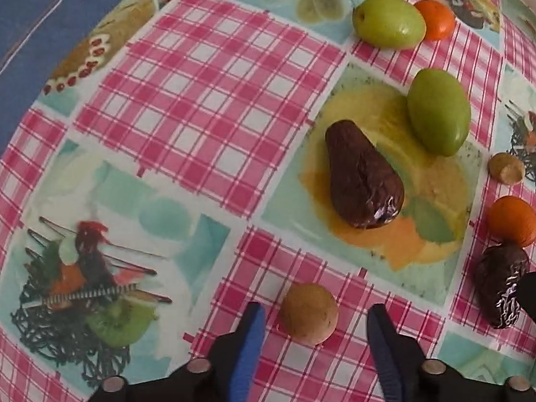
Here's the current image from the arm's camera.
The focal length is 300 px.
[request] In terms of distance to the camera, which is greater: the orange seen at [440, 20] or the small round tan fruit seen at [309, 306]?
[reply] orange
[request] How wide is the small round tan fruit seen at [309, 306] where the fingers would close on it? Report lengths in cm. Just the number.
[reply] 2.5
